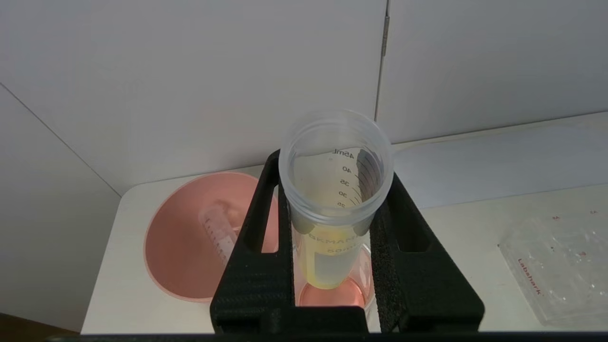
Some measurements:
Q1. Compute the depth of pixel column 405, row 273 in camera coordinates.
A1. Close to 7.1 cm.

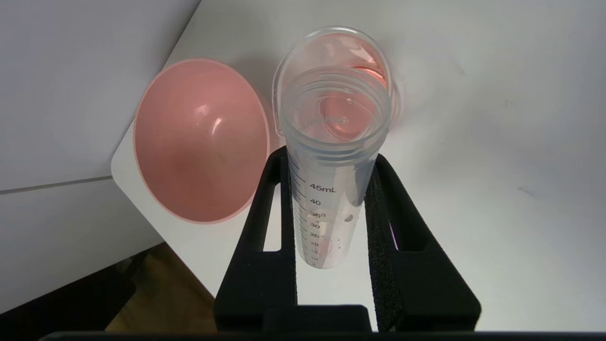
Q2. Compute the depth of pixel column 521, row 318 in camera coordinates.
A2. Close to 26.8 cm.

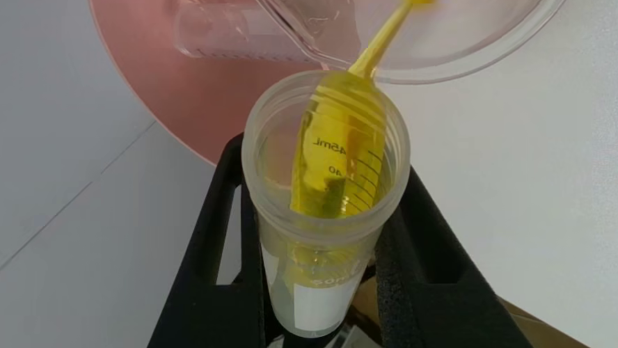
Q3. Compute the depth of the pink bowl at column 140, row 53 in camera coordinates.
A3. Close to 25.3 cm.

